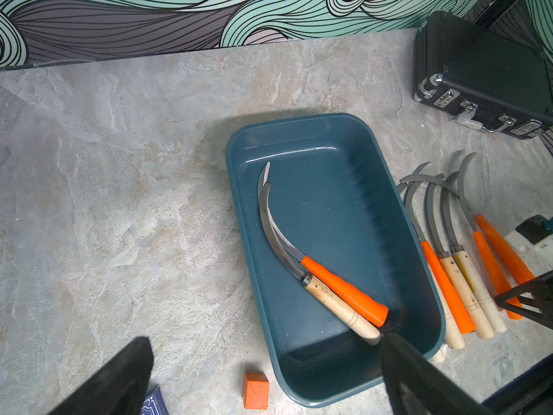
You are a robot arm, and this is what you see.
Query: Could you tell me how far apart the point at [537, 139] and the point at [57, 356] really are? No need to be exact.
Result: 38 inches.
Query: Give the depth of the point at [56, 83] relative to the camera. No need to be exact.
Result: 14 inches.
Query: Between the point at [350, 101] and the point at [204, 207], what's the distance? No need to be exact.
Result: 14 inches.
Query: Identify whichever of the point at [204, 207] and the point at [537, 139] lies farther from the camera.
Result: The point at [537, 139].
Query: Give me the depth of the point at [350, 101]. No need to be exact.
Result: 19 inches.
Query: Which is nearest the camera out of the point at [57, 356] and the point at [328, 139]?
Result: The point at [57, 356].
Query: I want to know how far the point at [246, 144] is from the camera. No need to be exact.
Result: 14 inches.
